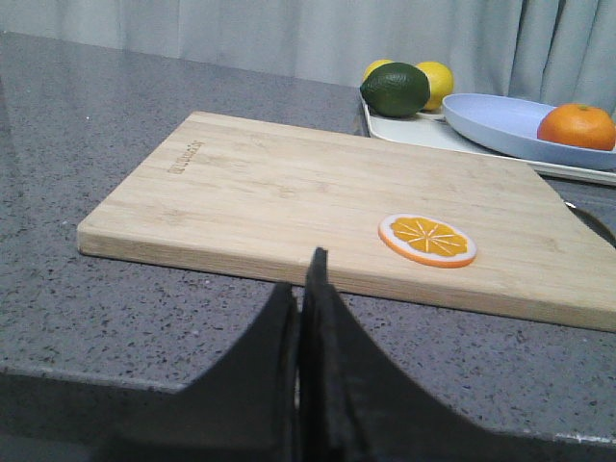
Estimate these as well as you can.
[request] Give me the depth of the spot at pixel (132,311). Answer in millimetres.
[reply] ~222mm
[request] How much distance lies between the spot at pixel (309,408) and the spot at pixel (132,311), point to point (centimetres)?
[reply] ~15.6cm
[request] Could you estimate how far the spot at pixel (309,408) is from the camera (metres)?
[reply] ~0.090m
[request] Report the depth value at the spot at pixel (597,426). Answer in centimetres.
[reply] ~19.9cm
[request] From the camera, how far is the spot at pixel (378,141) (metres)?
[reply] ~0.459m
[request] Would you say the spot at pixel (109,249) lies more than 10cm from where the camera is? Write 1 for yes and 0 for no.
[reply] 1
